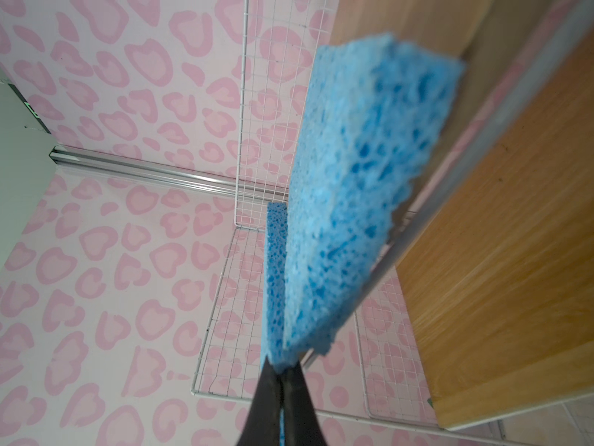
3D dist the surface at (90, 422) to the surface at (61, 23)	58.8 centimetres
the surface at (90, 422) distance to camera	39.1 centimetres
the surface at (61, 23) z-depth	34.1 centimetres
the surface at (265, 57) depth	37.0 centimetres
